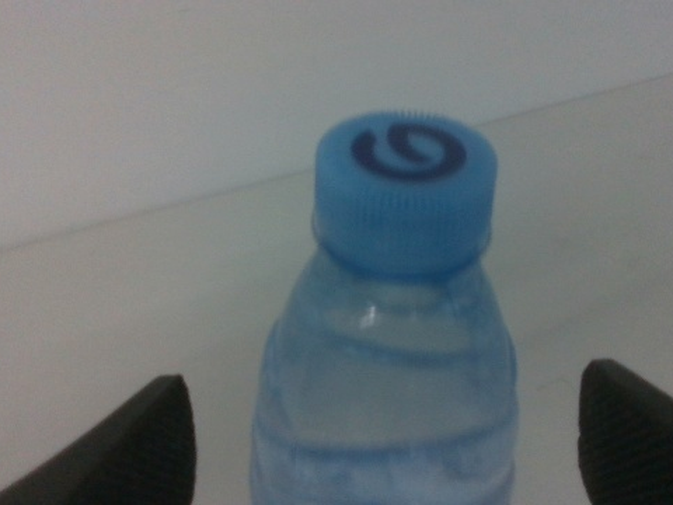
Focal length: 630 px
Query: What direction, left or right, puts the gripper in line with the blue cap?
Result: Right
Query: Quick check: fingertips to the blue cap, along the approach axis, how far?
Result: 31.9 cm
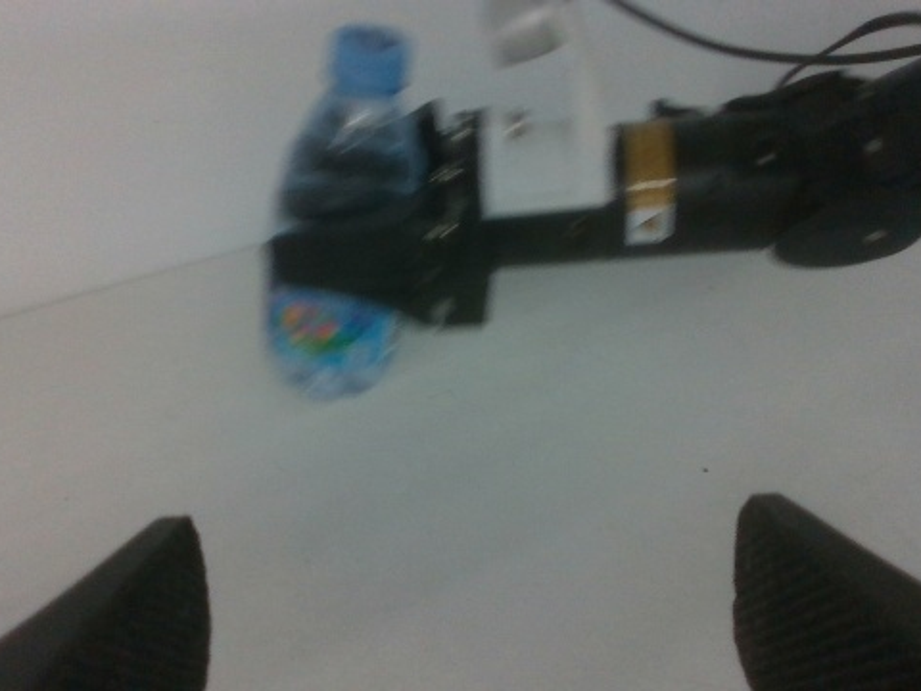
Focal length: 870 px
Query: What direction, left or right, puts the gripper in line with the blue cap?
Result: Left
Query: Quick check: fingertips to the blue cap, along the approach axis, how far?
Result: 24.8 cm
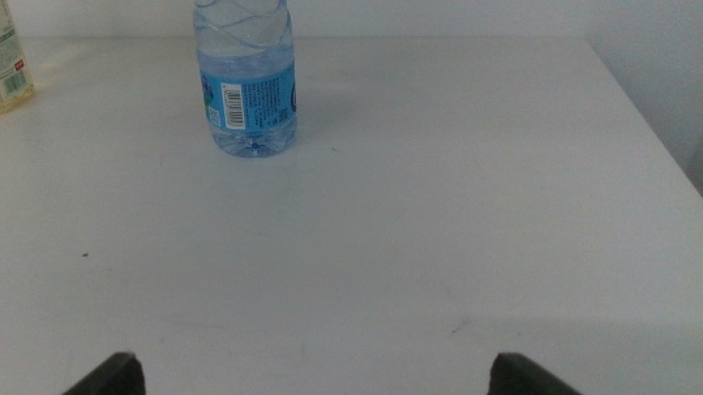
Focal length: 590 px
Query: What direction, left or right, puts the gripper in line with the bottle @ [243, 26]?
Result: Left
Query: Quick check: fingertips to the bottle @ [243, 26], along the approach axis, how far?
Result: 28.7 cm
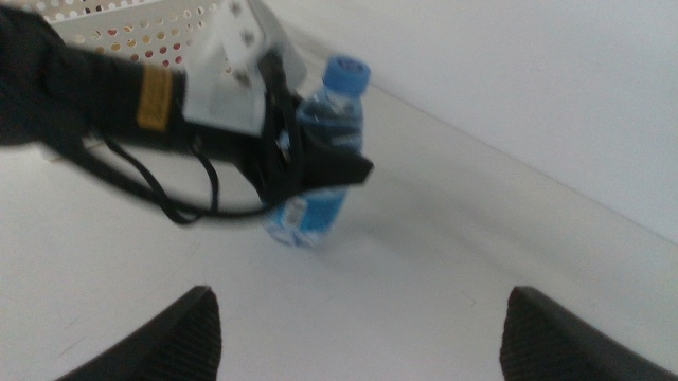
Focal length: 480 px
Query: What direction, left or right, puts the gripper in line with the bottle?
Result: Left
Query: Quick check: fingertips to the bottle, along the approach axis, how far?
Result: 24.8 cm
